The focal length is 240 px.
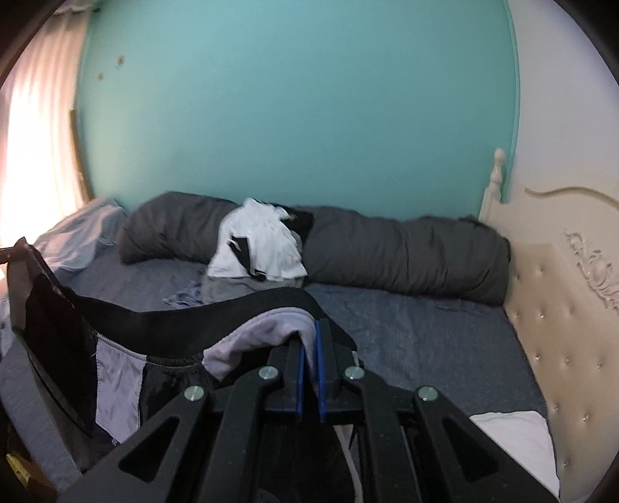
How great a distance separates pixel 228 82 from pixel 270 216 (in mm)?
679

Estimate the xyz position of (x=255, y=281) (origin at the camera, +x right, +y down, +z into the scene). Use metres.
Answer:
(-0.166, 0.053, 0.741)

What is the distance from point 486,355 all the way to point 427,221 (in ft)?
1.760

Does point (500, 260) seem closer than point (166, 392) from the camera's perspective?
No

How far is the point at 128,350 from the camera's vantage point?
15.3 centimetres

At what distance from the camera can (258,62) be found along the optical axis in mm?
729

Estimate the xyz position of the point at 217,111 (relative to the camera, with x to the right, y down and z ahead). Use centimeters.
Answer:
(-41.9, -70.1, 87.0)

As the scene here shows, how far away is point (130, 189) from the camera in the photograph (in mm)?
1157

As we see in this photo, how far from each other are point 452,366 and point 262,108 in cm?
115.6

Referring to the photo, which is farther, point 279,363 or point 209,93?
point 209,93

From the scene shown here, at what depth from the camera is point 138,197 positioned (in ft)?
3.851

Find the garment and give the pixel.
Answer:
(193, 313)

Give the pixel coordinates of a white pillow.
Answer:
(514, 437)

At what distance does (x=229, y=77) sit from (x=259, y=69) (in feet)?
0.470

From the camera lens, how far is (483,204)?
2.734 ft

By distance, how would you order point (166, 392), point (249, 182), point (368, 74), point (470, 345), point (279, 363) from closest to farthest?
point (279, 363), point (166, 392), point (470, 345), point (368, 74), point (249, 182)

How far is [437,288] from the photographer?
70.4cm

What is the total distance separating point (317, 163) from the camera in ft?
3.036

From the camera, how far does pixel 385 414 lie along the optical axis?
56 mm
